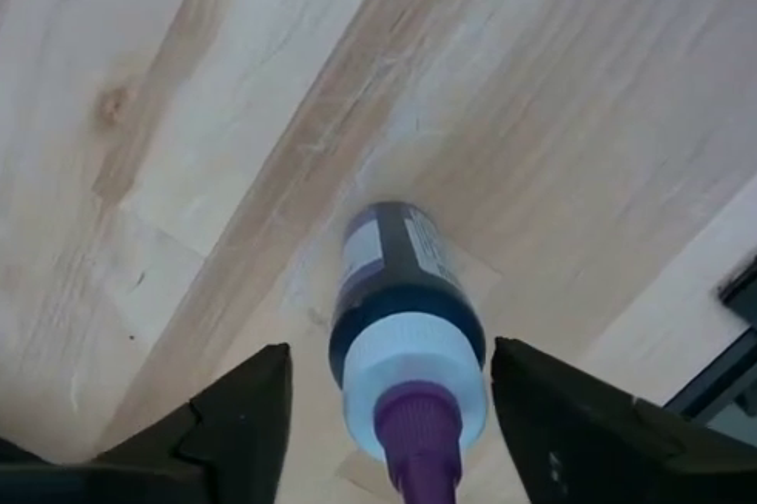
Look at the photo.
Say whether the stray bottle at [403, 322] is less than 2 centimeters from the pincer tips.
Yes
